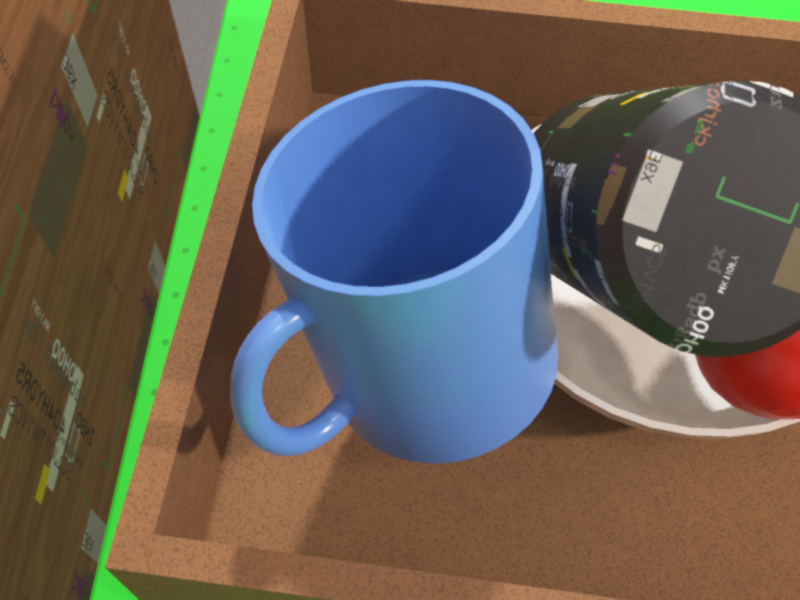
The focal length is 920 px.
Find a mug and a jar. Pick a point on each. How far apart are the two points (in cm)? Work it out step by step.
Mug: at (401, 223), depth: about 36.8 cm
Jar: at (680, 211), depth: about 26.9 cm
Difference across the image: about 8.1 cm
Depth difference = 36.8 - 26.9 = 9.9 cm
Straight-line distance = sqrt(difference across the image^2 + depth difference^2) = sqrt(8.1^2 + 9.9^2) = 12.8 cm
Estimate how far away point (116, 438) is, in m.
0.80
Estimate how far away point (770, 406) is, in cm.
34.0
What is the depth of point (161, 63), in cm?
86.2
